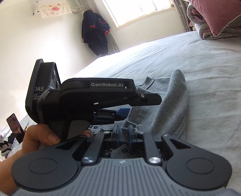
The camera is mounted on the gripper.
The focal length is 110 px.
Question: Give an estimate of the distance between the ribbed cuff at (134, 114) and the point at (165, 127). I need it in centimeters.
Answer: It's about 6.7 centimeters.

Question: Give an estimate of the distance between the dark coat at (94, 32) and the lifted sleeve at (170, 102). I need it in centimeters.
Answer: It's about 245.3 centimeters.

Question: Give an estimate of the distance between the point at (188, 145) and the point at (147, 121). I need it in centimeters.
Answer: It's about 10.9 centimeters.

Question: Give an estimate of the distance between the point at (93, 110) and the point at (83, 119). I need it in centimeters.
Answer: It's about 1.9 centimeters.

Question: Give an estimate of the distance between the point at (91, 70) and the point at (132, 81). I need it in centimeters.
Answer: It's about 102.5 centimeters.

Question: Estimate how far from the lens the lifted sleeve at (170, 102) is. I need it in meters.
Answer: About 0.162 meters from the camera.

